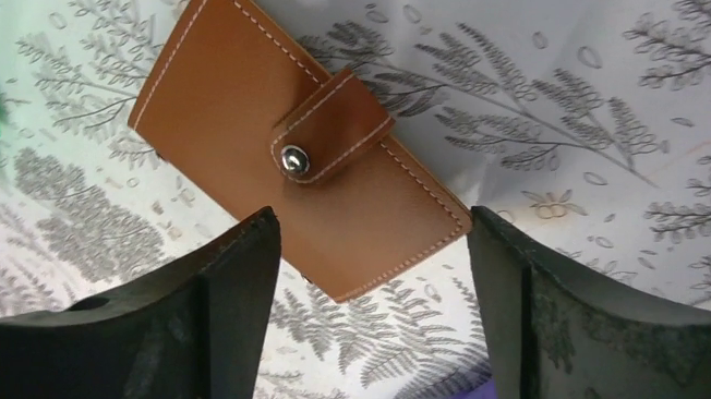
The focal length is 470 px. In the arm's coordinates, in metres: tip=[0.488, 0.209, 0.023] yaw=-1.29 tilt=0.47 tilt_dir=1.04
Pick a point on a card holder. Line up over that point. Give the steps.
Card holder: pixel (270, 129)
Spot straight below the gripper: (373, 211)
Offset right in the image ≈ -0.032 m
Offset up in the image ≈ 0.025 m
Image right, in the arm's axes = (cos(yaw), sin(yaw)) = (cos(-1.29), sin(-1.29)) = (0.277, -0.961)
Image up, in the arm's axes = (-sin(yaw), cos(yaw)) = (0.961, 0.277)
Move = offset right × image right + offset up × image up = -0.032 × (0.277, -0.961) + 0.025 × (0.961, 0.277) = (0.015, 0.038) m
Goal = tip + move = (0.488, 0.209) + (0.015, 0.038) = (0.503, 0.247) m
Distance to move = √(0.015² + 0.038²) = 0.041 m
Already lined up (within 0.02 m)? 0.041 ≥ 0.02, so no
